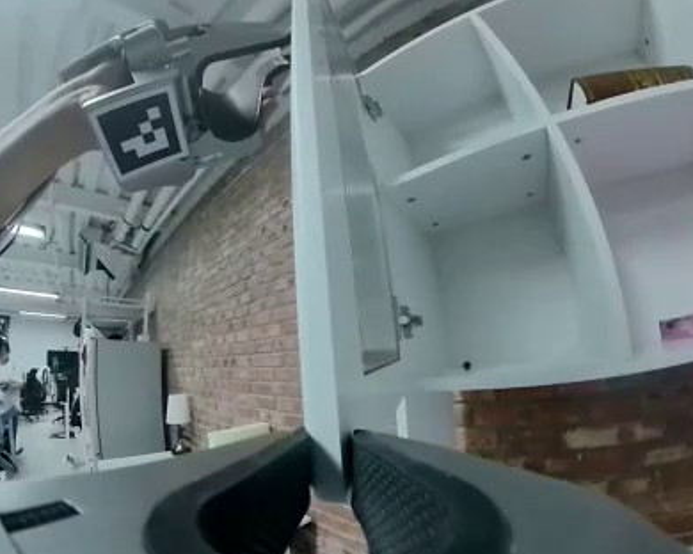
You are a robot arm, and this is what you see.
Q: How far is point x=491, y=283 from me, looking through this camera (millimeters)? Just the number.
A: 518
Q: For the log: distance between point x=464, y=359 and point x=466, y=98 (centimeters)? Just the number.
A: 61.6
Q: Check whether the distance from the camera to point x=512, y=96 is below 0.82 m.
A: Yes
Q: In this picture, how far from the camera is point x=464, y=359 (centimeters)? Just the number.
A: 51.9
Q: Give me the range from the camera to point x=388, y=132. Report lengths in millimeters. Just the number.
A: 584
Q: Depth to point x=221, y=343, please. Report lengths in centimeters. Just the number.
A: 130.3
